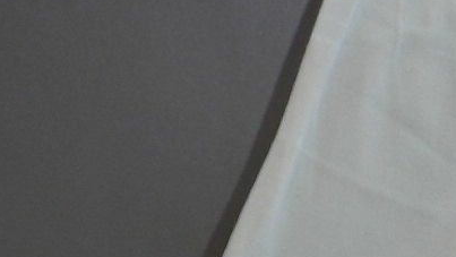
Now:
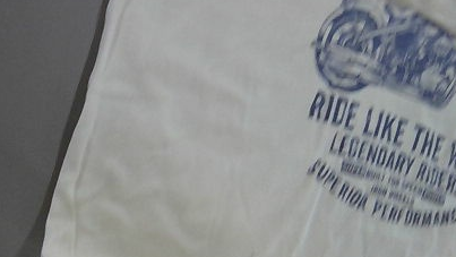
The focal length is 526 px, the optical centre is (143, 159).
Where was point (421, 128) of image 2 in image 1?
out of view
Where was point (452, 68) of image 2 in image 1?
out of view
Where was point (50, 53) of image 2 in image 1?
out of view
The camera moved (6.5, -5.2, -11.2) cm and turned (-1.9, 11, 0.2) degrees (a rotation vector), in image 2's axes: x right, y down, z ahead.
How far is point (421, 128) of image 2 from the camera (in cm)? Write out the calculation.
Match in image 1: out of view, so can't triangulate
Depth by eye ≈ 34.4 cm
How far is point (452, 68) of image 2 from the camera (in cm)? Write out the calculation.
Match in image 1: out of view, so can't triangulate
Depth by eye ≈ 35.1 cm
